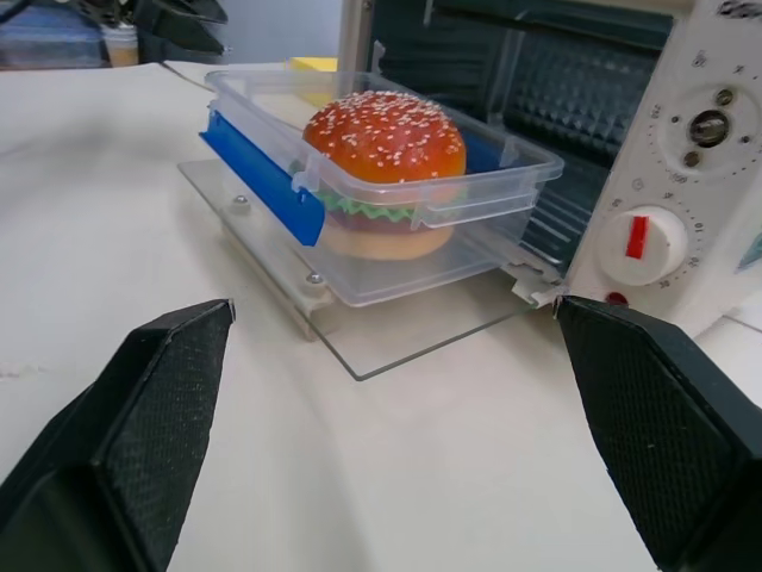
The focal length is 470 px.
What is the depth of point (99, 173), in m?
0.405
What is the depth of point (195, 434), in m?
0.080
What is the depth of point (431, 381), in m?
0.243
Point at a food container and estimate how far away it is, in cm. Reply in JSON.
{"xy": [294, 185], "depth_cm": 22.3}
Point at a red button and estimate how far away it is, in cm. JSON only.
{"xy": [638, 231], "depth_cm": 22.5}
